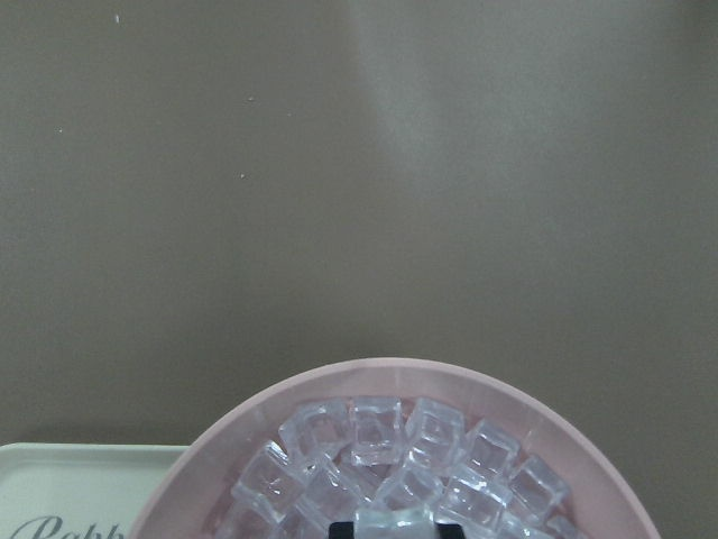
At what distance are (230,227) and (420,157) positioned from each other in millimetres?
129

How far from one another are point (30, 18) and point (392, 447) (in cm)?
38.6

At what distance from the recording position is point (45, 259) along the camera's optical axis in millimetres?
314

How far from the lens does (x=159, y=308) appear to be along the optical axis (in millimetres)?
306

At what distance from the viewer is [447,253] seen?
12.62 inches

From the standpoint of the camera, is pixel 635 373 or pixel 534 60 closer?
pixel 635 373

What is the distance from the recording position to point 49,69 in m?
0.36

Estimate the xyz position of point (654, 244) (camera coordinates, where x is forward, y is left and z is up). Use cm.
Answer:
(32.5, -18.4, 1.8)

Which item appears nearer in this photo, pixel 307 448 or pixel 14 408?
pixel 307 448

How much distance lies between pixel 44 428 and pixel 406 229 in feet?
0.77

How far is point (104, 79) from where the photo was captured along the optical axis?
35.5 cm

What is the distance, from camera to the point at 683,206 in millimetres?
333

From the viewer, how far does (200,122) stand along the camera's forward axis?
346 mm

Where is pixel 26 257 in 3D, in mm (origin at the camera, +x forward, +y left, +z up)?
(314, 201, 9)

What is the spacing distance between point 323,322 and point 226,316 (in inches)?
2.25

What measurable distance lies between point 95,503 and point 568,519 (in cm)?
23.0

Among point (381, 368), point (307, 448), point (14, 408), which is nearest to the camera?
point (381, 368)

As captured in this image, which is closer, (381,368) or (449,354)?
(381,368)

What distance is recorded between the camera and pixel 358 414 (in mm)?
221

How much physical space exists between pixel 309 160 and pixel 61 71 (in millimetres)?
185

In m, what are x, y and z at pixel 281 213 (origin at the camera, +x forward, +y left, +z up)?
(0.326, 0.049, 0.037)

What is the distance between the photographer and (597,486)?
0.19 m

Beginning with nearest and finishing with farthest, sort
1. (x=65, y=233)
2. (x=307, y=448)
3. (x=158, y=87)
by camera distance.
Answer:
1. (x=307, y=448)
2. (x=65, y=233)
3. (x=158, y=87)
